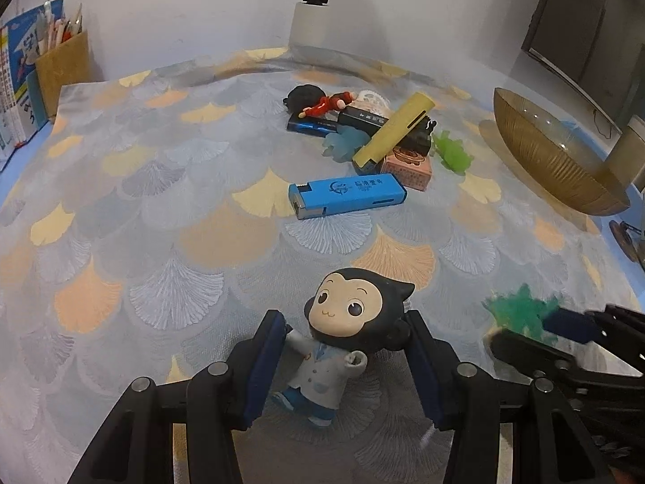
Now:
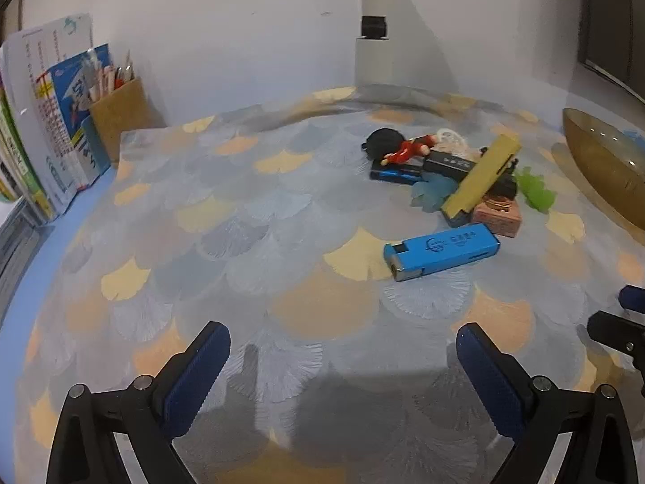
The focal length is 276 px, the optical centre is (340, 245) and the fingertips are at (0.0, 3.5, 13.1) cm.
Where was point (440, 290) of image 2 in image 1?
[342, 229]
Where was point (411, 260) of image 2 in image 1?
[313, 199]
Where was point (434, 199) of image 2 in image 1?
[345, 150]
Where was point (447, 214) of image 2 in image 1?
[357, 163]
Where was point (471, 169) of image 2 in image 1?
[384, 124]
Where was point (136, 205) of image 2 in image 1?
[67, 156]
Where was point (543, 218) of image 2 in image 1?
[458, 179]
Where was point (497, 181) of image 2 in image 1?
[408, 135]
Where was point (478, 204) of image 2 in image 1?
[388, 155]
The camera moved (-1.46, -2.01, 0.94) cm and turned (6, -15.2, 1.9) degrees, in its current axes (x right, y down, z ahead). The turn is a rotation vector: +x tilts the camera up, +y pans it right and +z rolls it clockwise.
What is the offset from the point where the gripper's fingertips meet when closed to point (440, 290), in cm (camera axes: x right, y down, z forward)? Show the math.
Match in image 1: (342, 229)
Lens distortion: too large to triangulate
Depth by eye: about 15.6 cm
Right of the camera: about 6.0 cm
Down from the camera: about 2.7 cm
Offset = (right, down, depth) - fingertips = (6.0, 2.7, 15.6) - (0.0, 3.5, 13.1) = (6.0, -0.8, 2.5) cm
Is that point where the fingertips would close? no
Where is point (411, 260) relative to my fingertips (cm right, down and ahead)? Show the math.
Match in image 1: (313, 199)
Lens distortion: small
With the camera's turn undone = (313, 199) rotated by (-6, 15.2, -1.9) degrees = (386, 228)
Shift in y = 228 - 260 = -32 px
Pixels from centre = 228 - 245 = -17 px
Depth = (focal length * move down - pixels from centre * move ahead) / shift = (276 * (-2.01) - (-17) * 0.94) / (-32) = (-554.76 - (-15.98)) / (-32) = -538.78 / (-32) = 16.8 cm
Right of the camera = (x - centre x) * depth / focal length = (411 - 340) * 16.8 / 276 = 4.3 cm
Down from the camera = (y - centre y) * depth / focal length = (260 - 245) * 16.8 / 276 = 0.9 cm
Offset = (right, down, depth) - fingertips = (4.3, 0.9, 16.8) - (0.0, 3.5, 13.1) = (4.3, -2.6, 3.7) cm
Is that point where the fingertips would close? no
